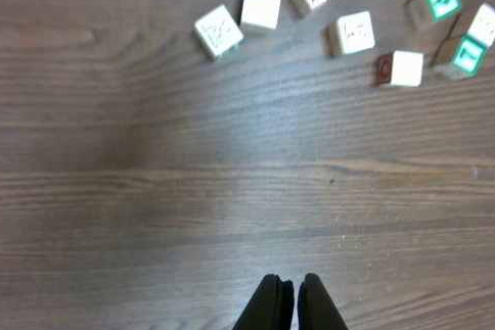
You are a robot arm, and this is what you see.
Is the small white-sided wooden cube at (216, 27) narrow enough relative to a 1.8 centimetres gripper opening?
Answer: Nope.
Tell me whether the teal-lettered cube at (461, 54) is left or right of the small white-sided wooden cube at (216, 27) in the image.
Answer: right
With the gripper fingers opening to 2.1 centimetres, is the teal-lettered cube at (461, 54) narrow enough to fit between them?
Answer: Nope.
